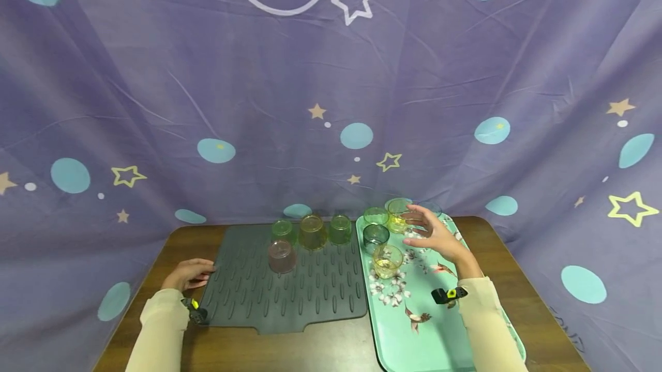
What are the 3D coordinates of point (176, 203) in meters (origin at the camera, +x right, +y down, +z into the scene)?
(-0.447, 0.052, 0.683)

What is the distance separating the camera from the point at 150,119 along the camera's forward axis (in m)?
0.454

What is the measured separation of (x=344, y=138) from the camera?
54.8 cm

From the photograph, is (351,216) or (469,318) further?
(351,216)

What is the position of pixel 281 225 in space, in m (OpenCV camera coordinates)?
(-0.155, 0.119, 0.673)

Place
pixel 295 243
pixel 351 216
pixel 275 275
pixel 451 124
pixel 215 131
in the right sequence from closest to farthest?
pixel 215 131 < pixel 451 124 < pixel 275 275 < pixel 295 243 < pixel 351 216

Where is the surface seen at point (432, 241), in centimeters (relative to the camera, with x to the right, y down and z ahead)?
(19.5, 12.7, 50.8)

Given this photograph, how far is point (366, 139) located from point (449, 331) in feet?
1.676

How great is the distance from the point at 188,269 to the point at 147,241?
0.552ft

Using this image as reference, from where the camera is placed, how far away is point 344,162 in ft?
1.969

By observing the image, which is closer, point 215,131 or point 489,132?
point 215,131

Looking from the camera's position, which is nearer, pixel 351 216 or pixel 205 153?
pixel 205 153

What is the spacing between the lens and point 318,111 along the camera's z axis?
0.503m

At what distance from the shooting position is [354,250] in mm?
702

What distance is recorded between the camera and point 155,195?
0.631m

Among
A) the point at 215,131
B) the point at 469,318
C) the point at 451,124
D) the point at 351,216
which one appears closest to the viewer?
the point at 469,318

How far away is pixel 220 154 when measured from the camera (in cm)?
52.1

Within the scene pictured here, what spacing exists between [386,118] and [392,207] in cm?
35.7

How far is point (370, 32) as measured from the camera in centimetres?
39.9

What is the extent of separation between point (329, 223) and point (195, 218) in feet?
1.320

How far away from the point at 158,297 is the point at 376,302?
45.2cm

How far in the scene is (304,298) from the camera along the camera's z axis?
0.599 m

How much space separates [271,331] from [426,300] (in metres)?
0.368
